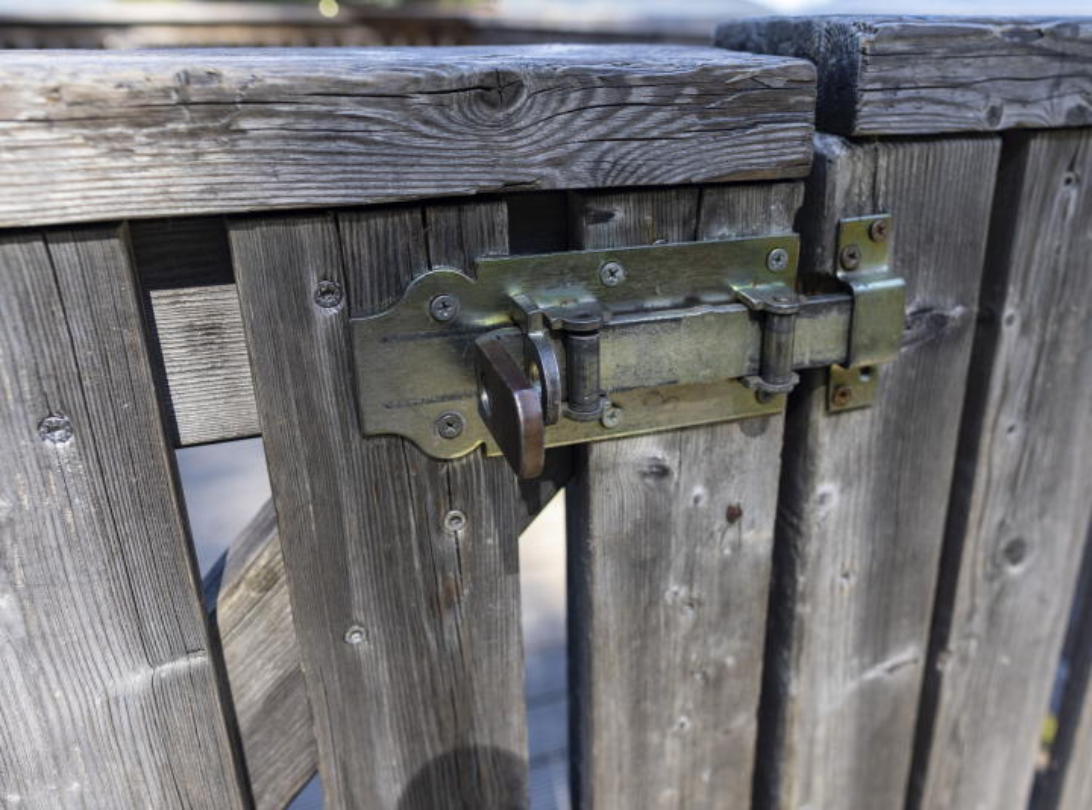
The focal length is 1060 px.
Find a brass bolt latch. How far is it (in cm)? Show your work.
Position in the image: (624, 340)
Opposite edges: (360, 381), (901, 304)
Size in the image = √((901 - 360)² + (381 - 304)²) = 546 px
True size ≈ 22.5 cm
Depth = focal length × true size / size in the image = 1060 × 22.5 / 546 = 43.7 cm
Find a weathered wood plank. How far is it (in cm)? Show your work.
Position in the image: (194, 326)
Opposite edges: (173, 220), (219, 439)
Size in the image = √((219 - 173)² + (439 - 220)²) = 224 px
True size ≈ 8.7 cm
Depth = focal length × true size / size in the image = 1060 × 8.7 / 224 = 41.2 cm
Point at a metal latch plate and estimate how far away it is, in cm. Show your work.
Position in the image: (648, 402)
Opposite edges: (357, 370), (844, 320)
Size in the image = √((844 - 357)² + (370 - 320)²) = 490 px
True size ≈ 20.1 cm
Depth = focal length × true size / size in the image = 1060 × 20.1 / 490 = 43.5 cm
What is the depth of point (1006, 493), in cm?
57.1
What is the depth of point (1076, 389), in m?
0.561
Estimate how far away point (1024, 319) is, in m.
0.530
